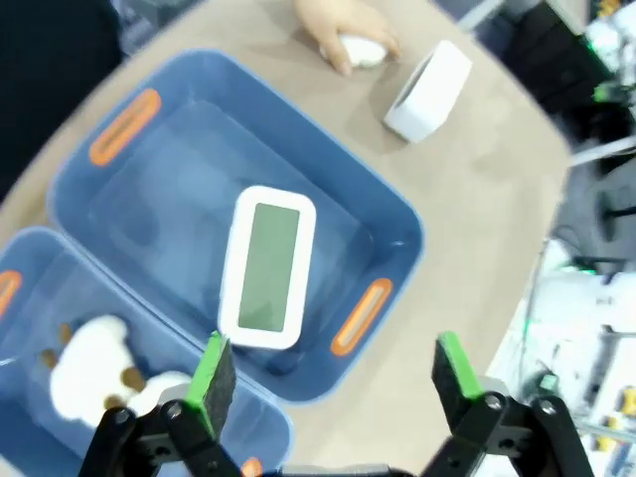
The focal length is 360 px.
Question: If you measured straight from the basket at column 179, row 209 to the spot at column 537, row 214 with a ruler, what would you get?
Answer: Roughly 19.9 in.

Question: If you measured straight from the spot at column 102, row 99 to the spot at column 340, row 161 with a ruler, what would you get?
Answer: Roughly 10.5 in.

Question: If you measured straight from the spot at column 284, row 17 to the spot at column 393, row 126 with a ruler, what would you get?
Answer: Roughly 7.9 in.

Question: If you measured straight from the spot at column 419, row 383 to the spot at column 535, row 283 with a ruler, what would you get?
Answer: Roughly 17.0 in.

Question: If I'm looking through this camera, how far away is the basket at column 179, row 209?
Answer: Roughly 13.1 in.

